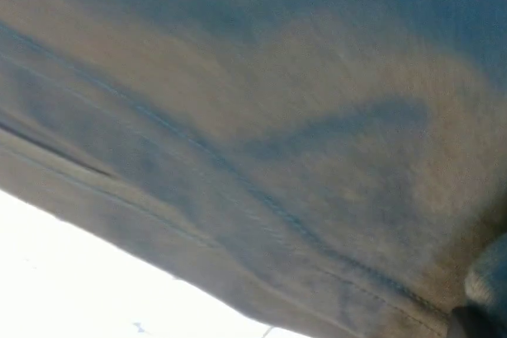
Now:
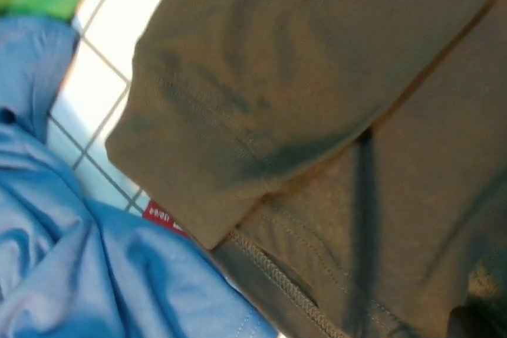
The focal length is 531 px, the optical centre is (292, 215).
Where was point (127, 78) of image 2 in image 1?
out of view
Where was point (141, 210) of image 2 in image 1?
out of view
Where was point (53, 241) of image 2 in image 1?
out of view
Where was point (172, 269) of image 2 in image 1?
out of view
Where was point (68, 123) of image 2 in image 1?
out of view
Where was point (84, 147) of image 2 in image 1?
out of view
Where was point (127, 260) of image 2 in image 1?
out of view
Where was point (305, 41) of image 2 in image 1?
out of view
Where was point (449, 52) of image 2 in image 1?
out of view
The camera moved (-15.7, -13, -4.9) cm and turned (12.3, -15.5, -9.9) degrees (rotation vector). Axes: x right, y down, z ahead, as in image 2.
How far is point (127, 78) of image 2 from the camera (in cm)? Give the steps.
Same point in image 1: out of view, so can't triangulate
Depth ≈ 27.7 cm
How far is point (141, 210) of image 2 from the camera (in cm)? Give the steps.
Same point in image 1: out of view, so can't triangulate
Depth ≈ 28.4 cm
